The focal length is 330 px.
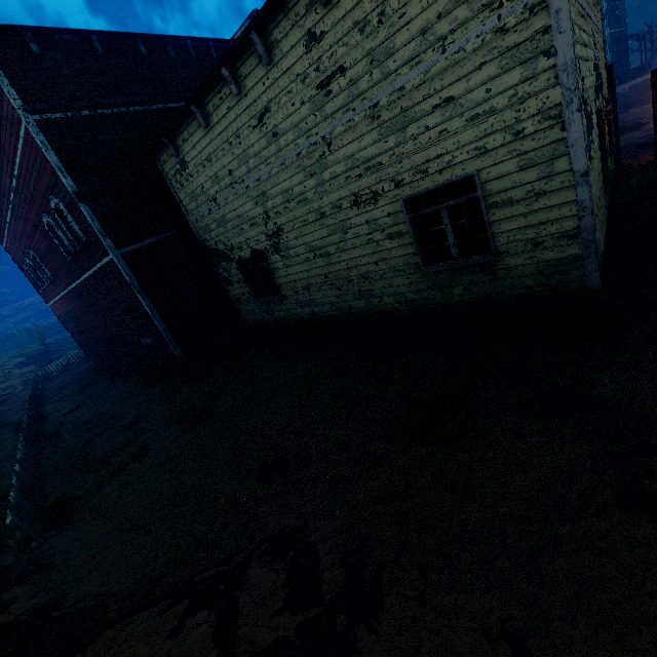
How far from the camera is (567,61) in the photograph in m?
4.08

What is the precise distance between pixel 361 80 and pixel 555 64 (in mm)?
2846

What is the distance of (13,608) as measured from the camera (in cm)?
494

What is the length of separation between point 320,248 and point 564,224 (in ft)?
16.0

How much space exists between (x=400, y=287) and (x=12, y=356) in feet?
174

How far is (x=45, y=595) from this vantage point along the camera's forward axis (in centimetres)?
515

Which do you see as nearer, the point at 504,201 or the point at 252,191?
the point at 504,201

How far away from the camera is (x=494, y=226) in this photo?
554cm

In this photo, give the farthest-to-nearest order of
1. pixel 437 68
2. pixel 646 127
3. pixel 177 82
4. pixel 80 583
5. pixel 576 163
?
pixel 646 127, pixel 177 82, pixel 80 583, pixel 437 68, pixel 576 163

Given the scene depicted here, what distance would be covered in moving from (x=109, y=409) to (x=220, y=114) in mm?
11884

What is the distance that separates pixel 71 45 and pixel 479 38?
39.7 ft

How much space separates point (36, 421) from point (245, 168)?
15.5 meters

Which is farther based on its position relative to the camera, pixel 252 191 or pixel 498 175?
pixel 252 191

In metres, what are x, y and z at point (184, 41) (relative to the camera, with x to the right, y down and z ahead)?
(-5.44, -10.83, 12.40)

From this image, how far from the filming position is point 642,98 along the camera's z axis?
2825 cm

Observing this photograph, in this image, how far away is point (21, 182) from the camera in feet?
39.4

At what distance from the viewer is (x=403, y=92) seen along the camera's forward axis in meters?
5.29

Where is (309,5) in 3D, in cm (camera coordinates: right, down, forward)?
(-31, -534, 544)

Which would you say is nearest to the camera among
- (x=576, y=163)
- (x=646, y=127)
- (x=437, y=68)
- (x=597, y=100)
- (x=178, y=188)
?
(x=576, y=163)

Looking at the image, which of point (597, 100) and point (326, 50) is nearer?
point (326, 50)

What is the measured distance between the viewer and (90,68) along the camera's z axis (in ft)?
33.5

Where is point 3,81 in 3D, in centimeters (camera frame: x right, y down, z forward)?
(-865, -658, 875)

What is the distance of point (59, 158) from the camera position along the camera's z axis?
31.2 ft
